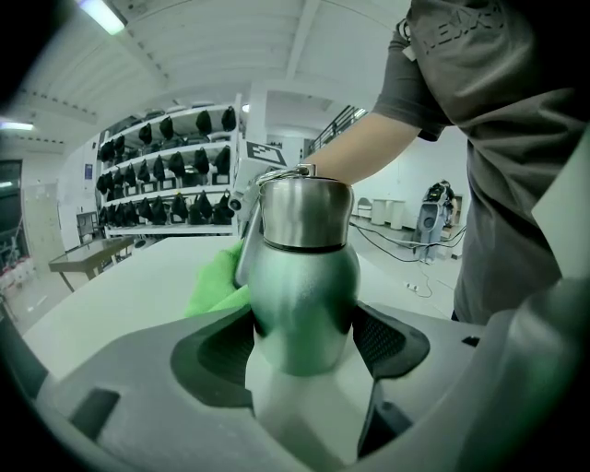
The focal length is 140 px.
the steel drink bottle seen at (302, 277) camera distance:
0.06 m
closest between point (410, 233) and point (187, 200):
Point (187, 200)
